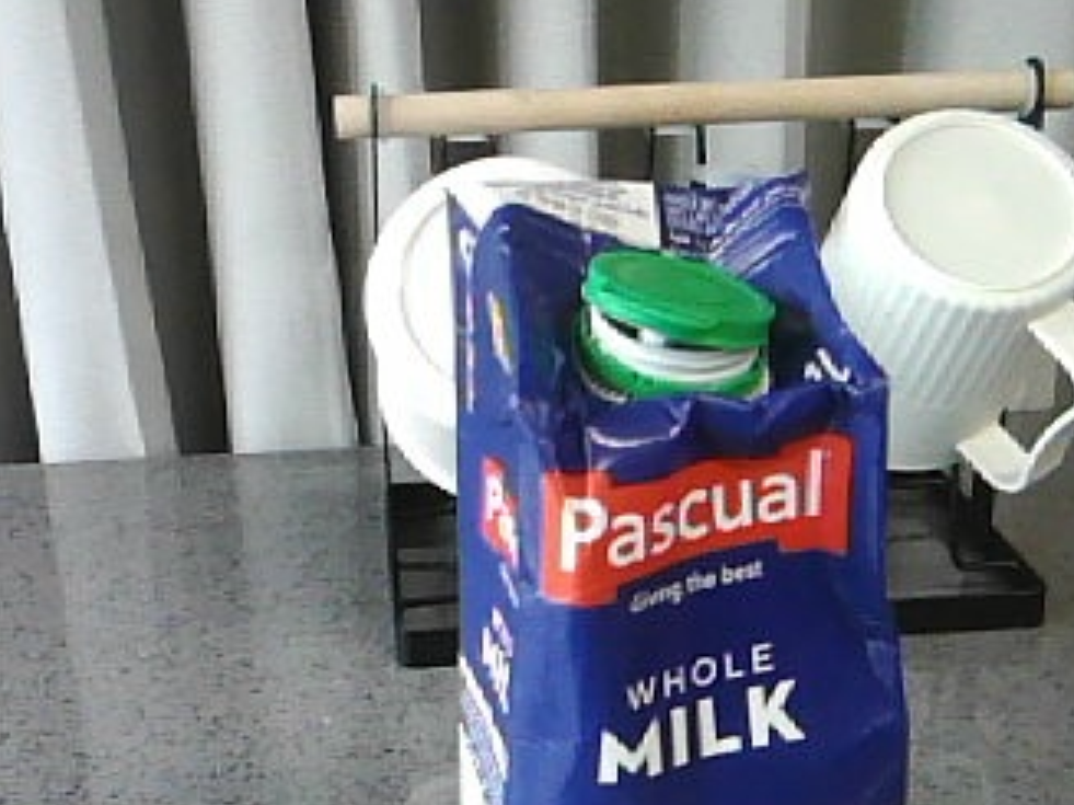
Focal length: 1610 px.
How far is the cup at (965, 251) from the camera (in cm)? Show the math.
Real size ≈ 12.0 cm
Edge pixels: (921, 115), (1040, 477)
Apparent size = √((1040 - 921)² + (477 - 115)²) = 381 px
Depth = focal length × real size / apparent size = 1610 × 12.0 / 381 = 50.7 cm
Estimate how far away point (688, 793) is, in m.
0.26
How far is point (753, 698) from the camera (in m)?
0.26
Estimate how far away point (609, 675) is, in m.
0.24
